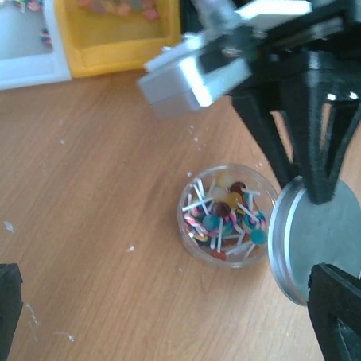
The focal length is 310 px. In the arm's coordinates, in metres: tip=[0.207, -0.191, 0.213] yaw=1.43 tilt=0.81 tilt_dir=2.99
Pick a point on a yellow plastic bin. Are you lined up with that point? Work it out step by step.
Yellow plastic bin: pixel (120, 54)
Spot straight below the gripper: (164, 290)
Offset right in the image ≈ -0.046 m
Offset up in the image ≈ 0.232 m
Image right, in the arm's axes = (cos(yaw), sin(yaw)) = (cos(1.43), sin(1.43)) = (0.140, 0.990)
Image up, in the arm's axes = (-sin(yaw), cos(yaw)) = (-0.990, 0.140)
Move = offset right × image right + offset up × image up = -0.046 × (0.140, 0.990) + 0.232 × (-0.990, 0.140) = (-0.236, -0.013) m
Goal = tip + move = (0.207, -0.191) + (-0.236, -0.013) = (-0.029, -0.204) m
Distance to move = √((-0.236)² + (-0.013)²) = 0.236 m
Lined up (within 0.02 m)? 0.236 ≥ 0.02, so no
